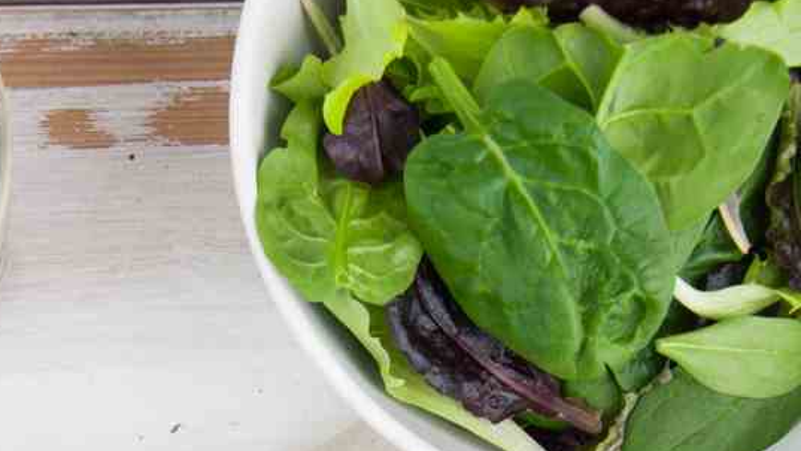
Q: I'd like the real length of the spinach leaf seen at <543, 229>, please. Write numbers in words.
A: eight centimetres
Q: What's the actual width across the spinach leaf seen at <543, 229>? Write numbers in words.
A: five centimetres
